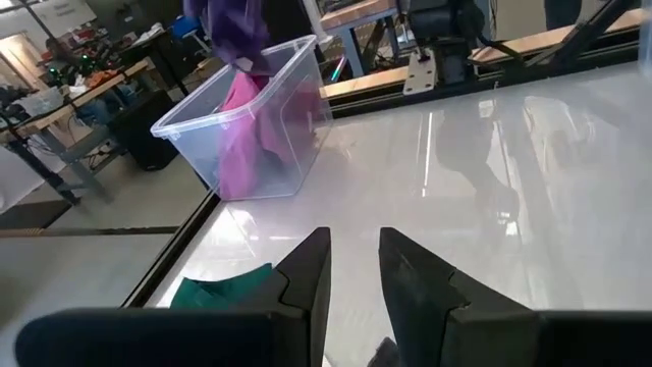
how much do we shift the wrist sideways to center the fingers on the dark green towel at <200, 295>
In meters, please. left 0.137 m
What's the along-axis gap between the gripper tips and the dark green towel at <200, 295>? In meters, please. about 0.171 m
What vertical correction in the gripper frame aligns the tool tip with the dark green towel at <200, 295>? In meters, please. down 0.156 m
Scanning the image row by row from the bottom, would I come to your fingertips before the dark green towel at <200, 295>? no
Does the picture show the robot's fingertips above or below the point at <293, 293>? above
